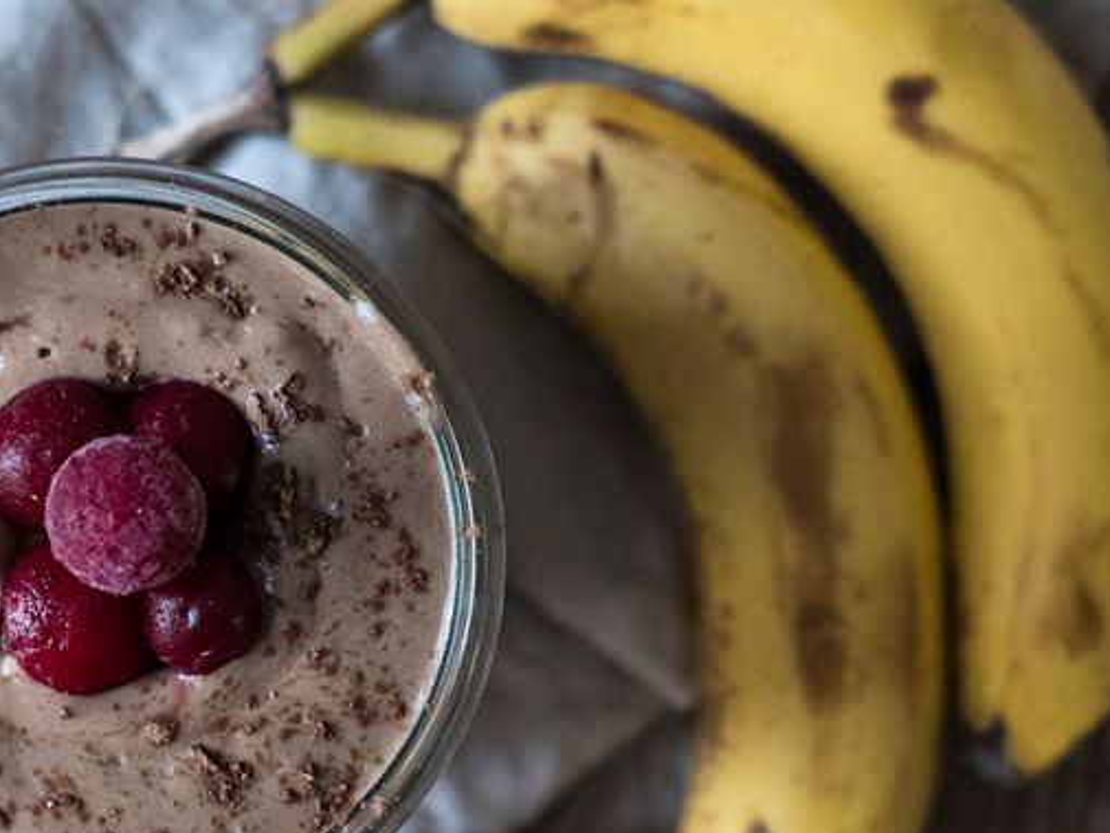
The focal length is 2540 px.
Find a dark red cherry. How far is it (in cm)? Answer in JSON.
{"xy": [69, 627], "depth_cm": 29.2}
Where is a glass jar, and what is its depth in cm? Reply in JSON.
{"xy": [458, 620], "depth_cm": 31.2}
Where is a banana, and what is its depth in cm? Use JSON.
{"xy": [757, 532], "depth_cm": 36.7}
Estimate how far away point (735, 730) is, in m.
0.376
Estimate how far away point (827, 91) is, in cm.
35.2
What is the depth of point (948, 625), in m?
0.382
